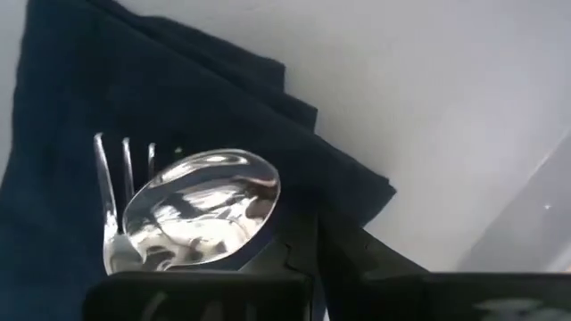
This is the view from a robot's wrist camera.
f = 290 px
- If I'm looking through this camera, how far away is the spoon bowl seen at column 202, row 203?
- It's 96 millimetres away.
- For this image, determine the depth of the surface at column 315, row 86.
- Its depth is about 94 millimetres.
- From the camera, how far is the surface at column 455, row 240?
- Somewhere near 120 millimetres.
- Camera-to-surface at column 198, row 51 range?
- It's roughly 87 millimetres from the lens.
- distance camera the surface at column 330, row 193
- I'd say 106 millimetres.
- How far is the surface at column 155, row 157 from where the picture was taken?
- Close to 97 millimetres.
